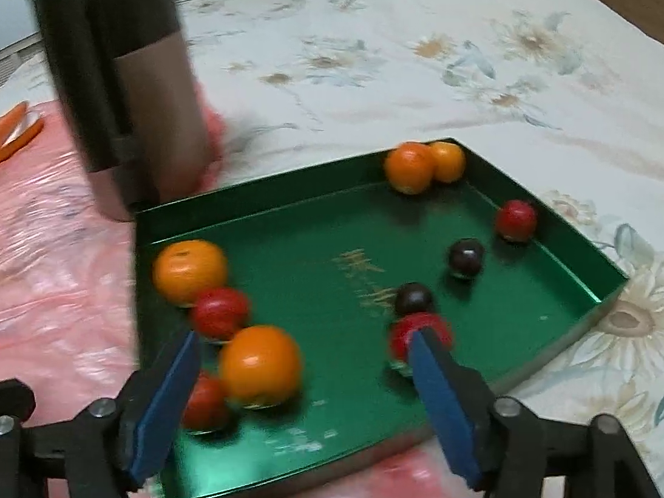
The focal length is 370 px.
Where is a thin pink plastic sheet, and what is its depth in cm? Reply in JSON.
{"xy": [13, 241], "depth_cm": 30.0}
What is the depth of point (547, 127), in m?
0.38
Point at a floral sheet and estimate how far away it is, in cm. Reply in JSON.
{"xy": [475, 44], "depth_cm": 53.6}
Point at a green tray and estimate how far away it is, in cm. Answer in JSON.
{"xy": [320, 244], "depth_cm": 27.5}
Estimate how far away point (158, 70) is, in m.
0.27
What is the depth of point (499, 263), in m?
0.25
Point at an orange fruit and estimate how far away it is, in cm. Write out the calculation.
Location: (189, 268)
Endpoints: (157, 289), (221, 249)
Size in pixels = √((221 - 157)² + (289 - 249)²) = 75 px
Physical size ≈ 4.8 cm
Distance from the camera = focal length × physical size / size in pixels = 370 × 4.8 / 75 = 23.7 cm
